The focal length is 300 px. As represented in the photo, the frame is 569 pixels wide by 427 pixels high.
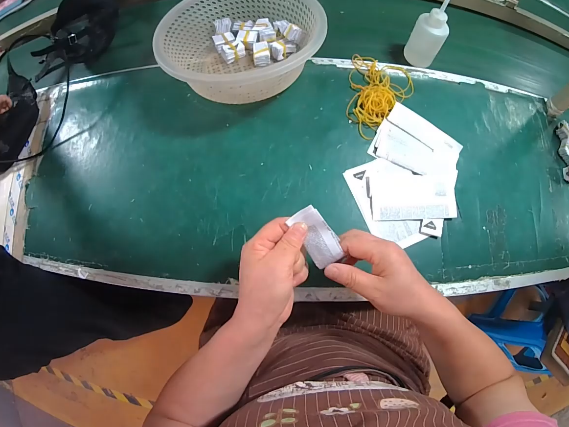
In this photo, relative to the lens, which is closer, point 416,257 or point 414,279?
point 414,279

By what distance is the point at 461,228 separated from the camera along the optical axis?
1.440 ft

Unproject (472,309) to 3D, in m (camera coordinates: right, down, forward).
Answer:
(0.838, 0.435, 1.113)

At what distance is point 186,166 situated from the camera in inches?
18.29

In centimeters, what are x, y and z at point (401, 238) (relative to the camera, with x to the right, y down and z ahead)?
(18.0, 3.9, 43.8)

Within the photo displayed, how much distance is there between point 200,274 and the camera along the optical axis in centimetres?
43.2

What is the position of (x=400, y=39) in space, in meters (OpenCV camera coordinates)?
(0.247, -0.365, 0.528)

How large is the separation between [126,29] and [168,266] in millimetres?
539

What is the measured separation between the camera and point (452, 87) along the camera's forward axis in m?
0.492

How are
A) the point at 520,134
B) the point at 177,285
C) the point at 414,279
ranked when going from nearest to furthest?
1. the point at 414,279
2. the point at 177,285
3. the point at 520,134

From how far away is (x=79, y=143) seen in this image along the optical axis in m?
0.475

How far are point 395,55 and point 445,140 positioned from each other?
8.27 inches

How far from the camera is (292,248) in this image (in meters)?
0.303

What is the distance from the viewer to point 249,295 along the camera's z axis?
28.9 cm

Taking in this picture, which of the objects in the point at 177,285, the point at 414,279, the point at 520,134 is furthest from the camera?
the point at 520,134

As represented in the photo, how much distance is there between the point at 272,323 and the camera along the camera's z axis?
29.8 centimetres

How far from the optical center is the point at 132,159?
0.469m

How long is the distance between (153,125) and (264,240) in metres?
0.327

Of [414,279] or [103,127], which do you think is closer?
[414,279]

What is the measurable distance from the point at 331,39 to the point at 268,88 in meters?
0.210

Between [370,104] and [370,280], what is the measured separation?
0.305 m

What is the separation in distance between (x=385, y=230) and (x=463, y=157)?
21.0 centimetres

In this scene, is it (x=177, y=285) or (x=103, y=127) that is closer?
(x=177, y=285)
